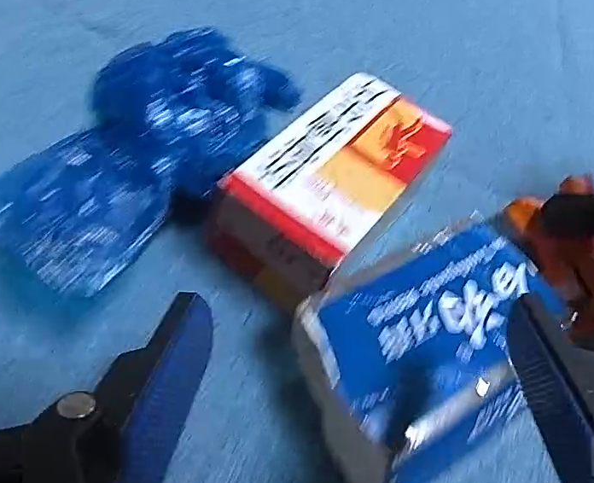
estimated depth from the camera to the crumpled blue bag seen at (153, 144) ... 17.5 centimetres
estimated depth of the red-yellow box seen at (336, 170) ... 18.2 centimetres
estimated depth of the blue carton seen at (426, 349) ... 15.4 centimetres
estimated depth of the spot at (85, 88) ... 24.5 centimetres
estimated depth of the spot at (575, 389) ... 8.0 centimetres
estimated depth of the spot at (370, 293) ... 16.4 centimetres
